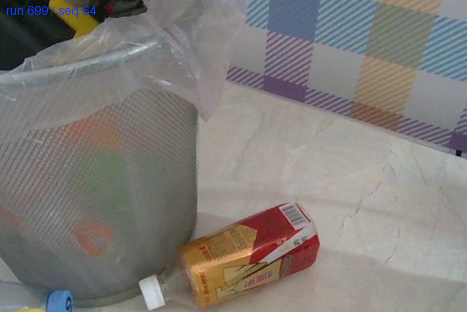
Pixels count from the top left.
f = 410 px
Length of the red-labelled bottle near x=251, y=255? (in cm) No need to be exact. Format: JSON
{"answer_cm": 18}

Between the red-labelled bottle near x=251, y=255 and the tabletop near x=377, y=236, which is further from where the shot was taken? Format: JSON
{"answer": "tabletop"}

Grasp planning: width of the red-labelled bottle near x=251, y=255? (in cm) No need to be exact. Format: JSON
{"answer_cm": 6}

